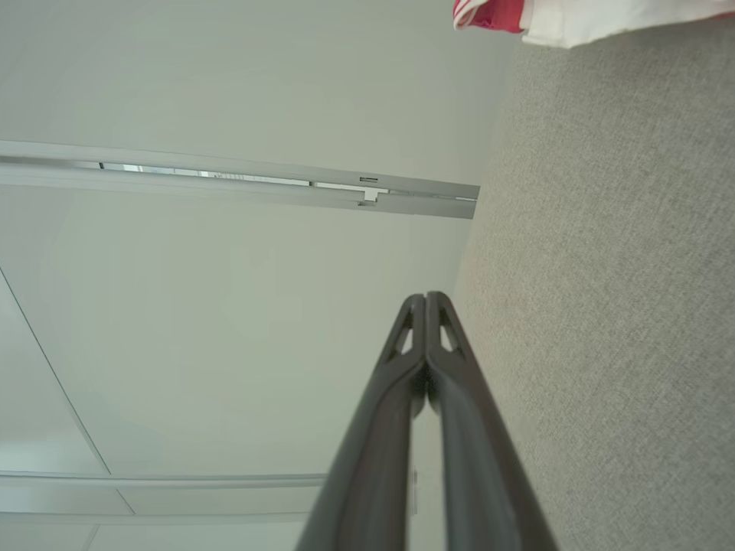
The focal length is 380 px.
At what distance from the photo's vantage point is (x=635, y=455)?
159 millimetres

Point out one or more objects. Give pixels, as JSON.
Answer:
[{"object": "garment", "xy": [560, 19]}]

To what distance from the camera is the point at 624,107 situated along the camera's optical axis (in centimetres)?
17.6

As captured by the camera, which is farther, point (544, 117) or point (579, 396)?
point (544, 117)

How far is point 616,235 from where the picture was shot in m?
0.177

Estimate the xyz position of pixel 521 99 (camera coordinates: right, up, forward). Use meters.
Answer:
(0.131, 0.151, 0.308)

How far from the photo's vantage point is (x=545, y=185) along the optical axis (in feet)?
0.825

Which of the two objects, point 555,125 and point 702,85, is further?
point 555,125

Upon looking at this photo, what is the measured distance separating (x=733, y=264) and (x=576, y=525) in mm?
167

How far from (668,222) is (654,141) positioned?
0.039 m

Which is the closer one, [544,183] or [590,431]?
[590,431]

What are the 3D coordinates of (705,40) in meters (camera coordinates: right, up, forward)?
(0.133, 0.094, 0.130)

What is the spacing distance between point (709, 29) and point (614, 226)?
0.089 metres

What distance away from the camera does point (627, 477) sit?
164 millimetres

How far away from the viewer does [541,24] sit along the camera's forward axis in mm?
163

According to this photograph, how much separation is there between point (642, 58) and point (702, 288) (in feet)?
0.381

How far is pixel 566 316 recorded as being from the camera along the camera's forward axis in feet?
0.707

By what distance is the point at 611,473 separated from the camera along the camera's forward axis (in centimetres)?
17.4
